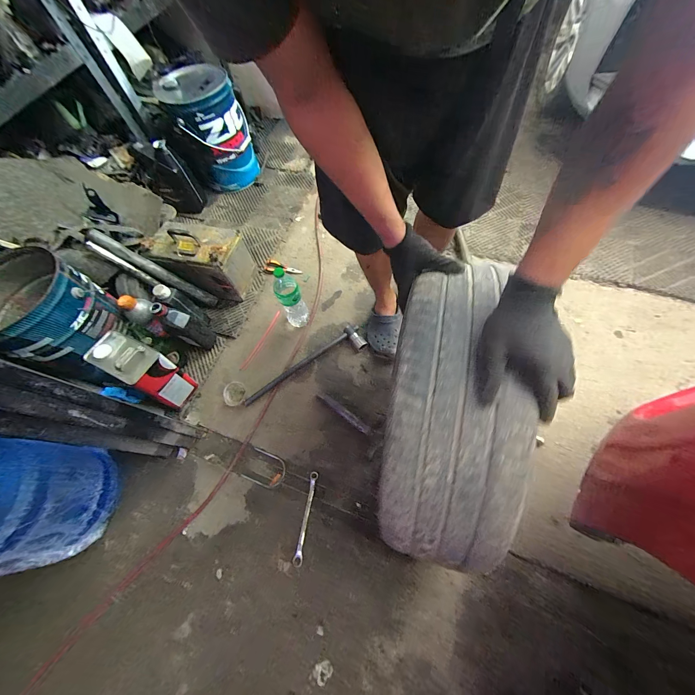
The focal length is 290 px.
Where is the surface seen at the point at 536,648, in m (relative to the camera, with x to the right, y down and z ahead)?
(0.401, 0.638, 0.622)

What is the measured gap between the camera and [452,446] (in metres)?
0.36

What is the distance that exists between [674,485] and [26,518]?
1129mm

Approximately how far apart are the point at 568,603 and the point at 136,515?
3.560 feet

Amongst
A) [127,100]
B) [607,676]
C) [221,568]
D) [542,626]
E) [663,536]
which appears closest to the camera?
[663,536]

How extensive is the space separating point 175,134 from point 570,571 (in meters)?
1.85

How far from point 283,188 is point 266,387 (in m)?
0.93

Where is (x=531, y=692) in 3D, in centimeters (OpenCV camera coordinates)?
(37.0, 69.3, 58.7)

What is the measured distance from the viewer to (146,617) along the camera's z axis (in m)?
0.69

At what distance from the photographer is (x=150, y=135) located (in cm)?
106.7

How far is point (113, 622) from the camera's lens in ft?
2.24

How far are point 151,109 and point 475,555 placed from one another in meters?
1.61

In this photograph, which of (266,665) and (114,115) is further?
(114,115)

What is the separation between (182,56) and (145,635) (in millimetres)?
1873

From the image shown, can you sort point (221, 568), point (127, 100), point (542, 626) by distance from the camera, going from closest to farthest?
point (542, 626), point (221, 568), point (127, 100)

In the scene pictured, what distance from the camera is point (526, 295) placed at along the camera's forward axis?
346 mm

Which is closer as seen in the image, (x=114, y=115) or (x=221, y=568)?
(x=221, y=568)

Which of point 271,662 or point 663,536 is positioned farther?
point 271,662

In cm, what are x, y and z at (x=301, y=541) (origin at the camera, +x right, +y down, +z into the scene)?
(-12.1, 50.5, 76.2)

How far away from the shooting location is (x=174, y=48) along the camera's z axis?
110.8 centimetres

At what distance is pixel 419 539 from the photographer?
40.9 cm

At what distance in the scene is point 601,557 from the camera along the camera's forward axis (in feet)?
2.22

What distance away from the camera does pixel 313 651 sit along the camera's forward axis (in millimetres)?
666
